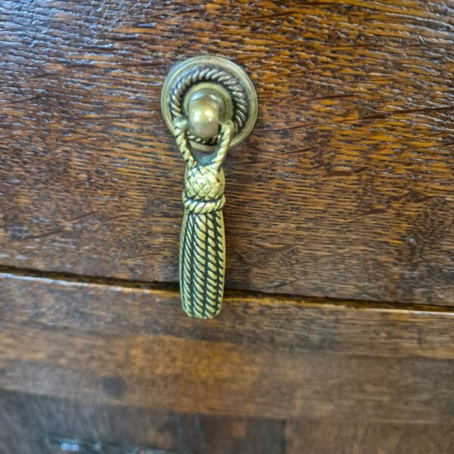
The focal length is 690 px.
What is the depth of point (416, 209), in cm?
21.8
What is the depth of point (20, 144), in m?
0.217
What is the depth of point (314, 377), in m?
0.261
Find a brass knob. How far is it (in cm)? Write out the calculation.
Pixel: (205, 113)
Opposite edges: (203, 139), (207, 89)
Size in pixels = sqrt((207 - 203)**2 + (139 - 89)**2) = 50 px
Physical size ~ 1.4 cm
Distance = focal length * physical size / size in pixels = 690 * 1.4 / 50 = 19.3 cm
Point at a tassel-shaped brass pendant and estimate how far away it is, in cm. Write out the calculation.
Pixel: (209, 129)
Opposite edges: (200, 317), (209, 56)
Size in pixels = sqrt((209 - 200)**2 + (317 - 56)**2) = 261 px
Physical size ~ 7.7 cm
Distance = focal length * physical size / size in pixels = 690 * 7.7 / 261 = 20.4 cm
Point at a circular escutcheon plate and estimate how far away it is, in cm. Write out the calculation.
Pixel: (219, 65)
Opposite edges: (166, 77), (256, 112)
Size in pixels = sqrt((256 - 166)**2 + (112 - 77)**2) = 97 px
Physical size ~ 2.8 cm
Distance = focal length * physical size / size in pixels = 690 * 2.8 / 97 = 19.9 cm
